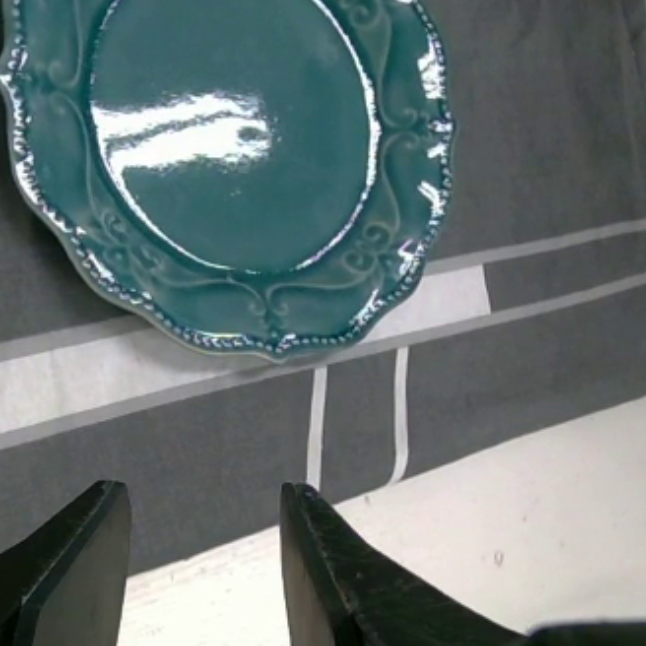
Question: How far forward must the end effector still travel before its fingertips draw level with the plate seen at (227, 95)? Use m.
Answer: 0.220

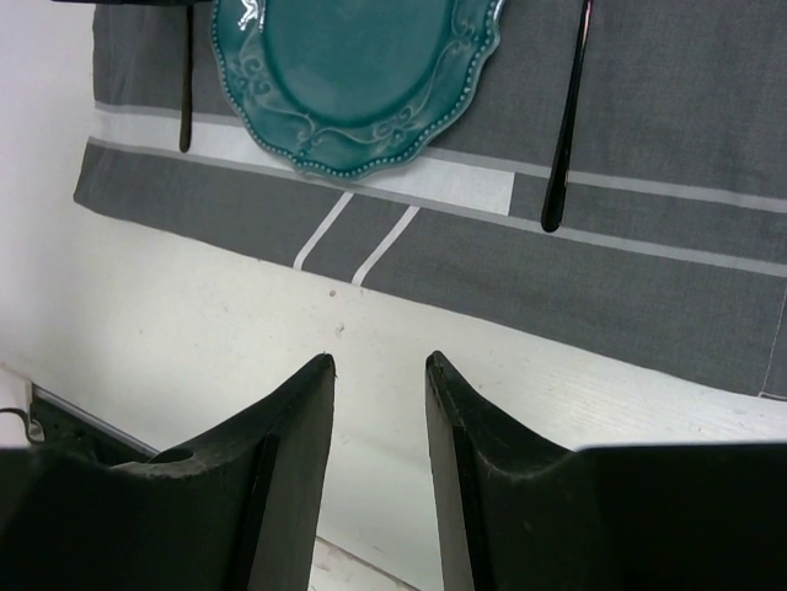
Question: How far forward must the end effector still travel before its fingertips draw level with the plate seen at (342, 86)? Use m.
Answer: 0.226

